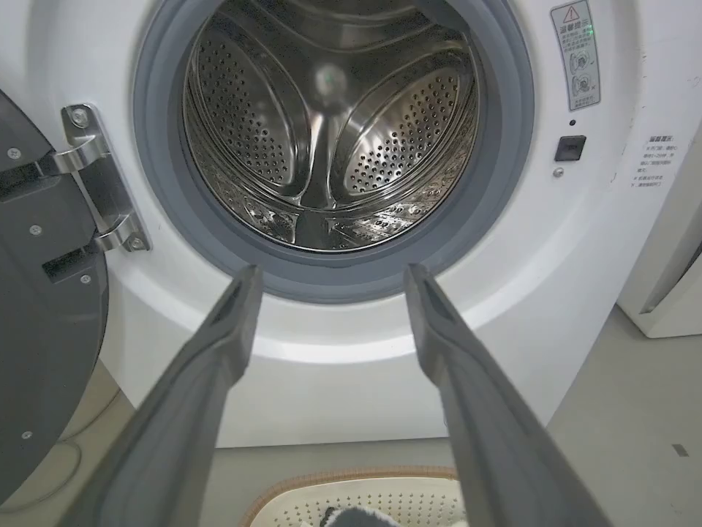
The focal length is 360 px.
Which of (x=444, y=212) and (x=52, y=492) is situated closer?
(x=444, y=212)

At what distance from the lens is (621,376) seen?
2.230 ft

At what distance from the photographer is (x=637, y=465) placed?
55.2cm

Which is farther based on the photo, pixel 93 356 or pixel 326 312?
pixel 326 312

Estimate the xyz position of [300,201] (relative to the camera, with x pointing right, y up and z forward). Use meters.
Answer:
(-0.064, 0.076, 0.438)

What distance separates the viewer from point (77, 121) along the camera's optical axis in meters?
0.28

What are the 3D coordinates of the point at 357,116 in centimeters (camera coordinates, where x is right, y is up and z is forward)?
(0.7, 15.7, 38.0)

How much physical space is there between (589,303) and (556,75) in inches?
9.87

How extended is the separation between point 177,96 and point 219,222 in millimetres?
139

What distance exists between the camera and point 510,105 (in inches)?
11.35

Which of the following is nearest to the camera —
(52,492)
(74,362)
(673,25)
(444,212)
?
(673,25)

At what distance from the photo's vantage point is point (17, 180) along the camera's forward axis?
0.802ft

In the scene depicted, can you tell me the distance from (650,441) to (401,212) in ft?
1.87

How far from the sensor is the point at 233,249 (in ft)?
1.23

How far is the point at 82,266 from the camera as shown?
11.53 inches

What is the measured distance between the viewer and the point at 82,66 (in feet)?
0.84

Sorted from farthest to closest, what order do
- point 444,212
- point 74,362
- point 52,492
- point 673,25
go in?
1. point 52,492
2. point 444,212
3. point 74,362
4. point 673,25

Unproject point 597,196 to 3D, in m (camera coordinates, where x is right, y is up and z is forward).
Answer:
(0.226, 0.061, 0.329)

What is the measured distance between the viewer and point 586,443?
0.58 meters

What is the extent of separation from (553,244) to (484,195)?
9.6 centimetres

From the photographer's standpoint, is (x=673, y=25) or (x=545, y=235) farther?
(x=545, y=235)

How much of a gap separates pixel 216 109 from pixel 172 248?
0.15 meters

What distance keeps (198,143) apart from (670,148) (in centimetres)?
43.2
